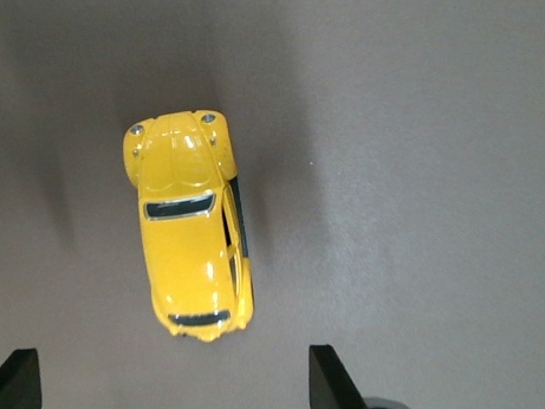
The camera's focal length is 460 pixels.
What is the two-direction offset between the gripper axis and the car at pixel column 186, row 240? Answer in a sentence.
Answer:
Aligning the claw with the car at pixel column 186, row 240 in the gripper's own frame takes 0.3 cm to the right and 3.6 cm up.
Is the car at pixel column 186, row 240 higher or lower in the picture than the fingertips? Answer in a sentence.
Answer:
The car at pixel column 186, row 240 is higher in the picture.
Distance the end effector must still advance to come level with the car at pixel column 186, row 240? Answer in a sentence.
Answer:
The approach-axis offset between the TCP and the car at pixel column 186, row 240 is 2.0 cm.
